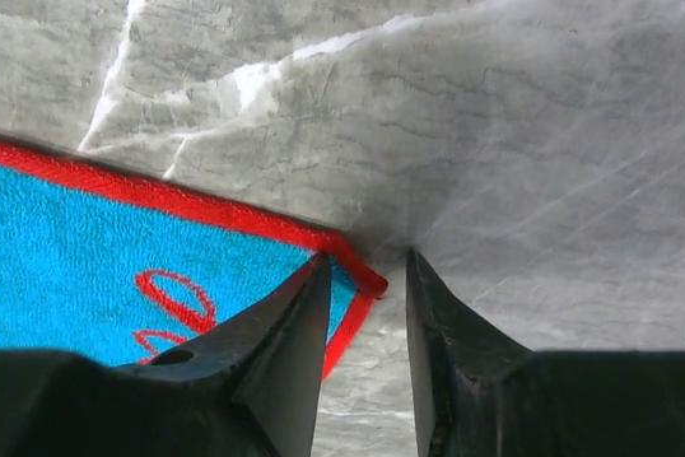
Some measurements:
**so is the towel near (103, 264) left of the tool tip or what**
yes

